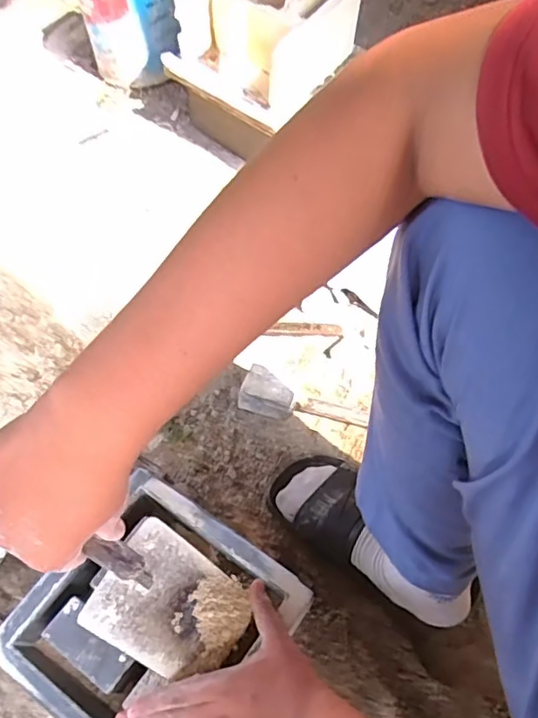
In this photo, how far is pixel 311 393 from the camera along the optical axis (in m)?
0.794

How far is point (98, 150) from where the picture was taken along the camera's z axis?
106.3cm

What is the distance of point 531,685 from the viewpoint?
1.135ft

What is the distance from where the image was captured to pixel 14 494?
1.020ft

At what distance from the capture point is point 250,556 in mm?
556

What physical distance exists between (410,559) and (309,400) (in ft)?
0.980

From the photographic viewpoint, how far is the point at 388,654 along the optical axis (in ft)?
1.971

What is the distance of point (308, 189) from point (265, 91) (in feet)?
2.342

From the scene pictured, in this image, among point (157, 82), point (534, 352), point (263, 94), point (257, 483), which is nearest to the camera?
point (534, 352)

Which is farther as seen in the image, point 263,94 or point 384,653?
point 263,94

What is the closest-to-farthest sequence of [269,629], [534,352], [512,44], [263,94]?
1. [512,44]
2. [534,352]
3. [269,629]
4. [263,94]

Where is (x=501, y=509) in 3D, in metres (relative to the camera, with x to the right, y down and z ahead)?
(0.139, 0.091, 0.319)

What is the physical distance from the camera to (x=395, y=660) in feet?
1.957

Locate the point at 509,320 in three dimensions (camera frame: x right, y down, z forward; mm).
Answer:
(121, -17, 282)

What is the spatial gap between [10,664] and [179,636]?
178mm

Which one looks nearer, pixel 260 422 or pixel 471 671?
pixel 471 671

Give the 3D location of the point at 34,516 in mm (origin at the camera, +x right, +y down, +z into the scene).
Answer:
(-136, 93, 310)

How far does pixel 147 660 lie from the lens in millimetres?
473

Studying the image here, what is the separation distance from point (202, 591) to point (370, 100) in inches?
17.03

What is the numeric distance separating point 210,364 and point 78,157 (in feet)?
2.924

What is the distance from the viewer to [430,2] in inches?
49.15

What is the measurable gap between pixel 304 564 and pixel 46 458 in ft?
1.420

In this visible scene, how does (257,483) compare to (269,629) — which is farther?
(257,483)
